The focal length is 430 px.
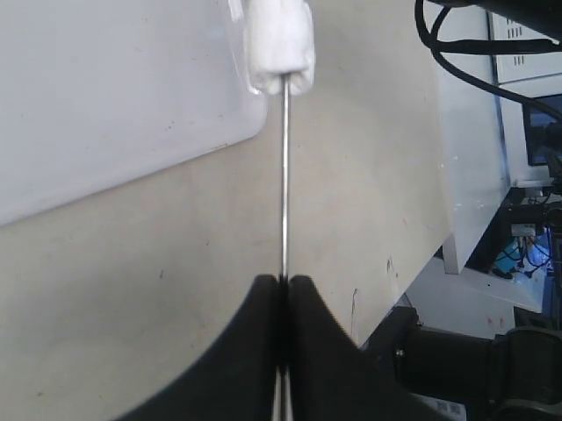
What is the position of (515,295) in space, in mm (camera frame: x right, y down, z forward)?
(827, 364, 1528)

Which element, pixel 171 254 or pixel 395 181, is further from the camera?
pixel 395 181

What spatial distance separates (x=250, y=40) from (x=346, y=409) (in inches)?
3.19

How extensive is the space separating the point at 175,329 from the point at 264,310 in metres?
0.171

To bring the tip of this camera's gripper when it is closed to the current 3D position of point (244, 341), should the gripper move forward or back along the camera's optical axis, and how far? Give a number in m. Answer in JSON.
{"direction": "back", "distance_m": 0.038}

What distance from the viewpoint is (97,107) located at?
0.215m

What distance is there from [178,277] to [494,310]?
156.3 cm

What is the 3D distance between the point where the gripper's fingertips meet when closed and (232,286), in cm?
17.6

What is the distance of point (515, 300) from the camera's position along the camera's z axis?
1.511 metres

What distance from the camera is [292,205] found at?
361mm

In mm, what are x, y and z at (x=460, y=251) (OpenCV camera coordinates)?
(355, 118, 854)

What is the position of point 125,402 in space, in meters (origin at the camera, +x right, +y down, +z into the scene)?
(-0.077, 0.105, 0.217)

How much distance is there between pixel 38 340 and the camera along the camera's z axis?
18.5 cm

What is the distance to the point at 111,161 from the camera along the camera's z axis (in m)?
0.218

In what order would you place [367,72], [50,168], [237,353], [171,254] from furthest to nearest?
[367,72], [171,254], [50,168], [237,353]

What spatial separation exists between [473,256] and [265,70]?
160.6 cm

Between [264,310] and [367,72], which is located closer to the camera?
[264,310]

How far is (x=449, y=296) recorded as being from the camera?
5.252 ft

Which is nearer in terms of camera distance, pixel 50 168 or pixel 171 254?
pixel 50 168

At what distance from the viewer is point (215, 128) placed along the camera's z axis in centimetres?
28.4

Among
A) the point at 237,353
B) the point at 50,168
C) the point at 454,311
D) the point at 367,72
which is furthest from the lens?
the point at 454,311

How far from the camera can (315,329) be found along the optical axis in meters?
0.087

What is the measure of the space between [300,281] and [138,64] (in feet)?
0.581

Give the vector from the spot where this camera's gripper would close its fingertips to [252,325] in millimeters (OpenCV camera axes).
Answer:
(-7, -5, -32)

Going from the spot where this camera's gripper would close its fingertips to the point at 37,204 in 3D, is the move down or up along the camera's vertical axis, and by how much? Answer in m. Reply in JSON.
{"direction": "up", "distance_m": 0.026}

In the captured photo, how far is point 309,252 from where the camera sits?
1.236 ft
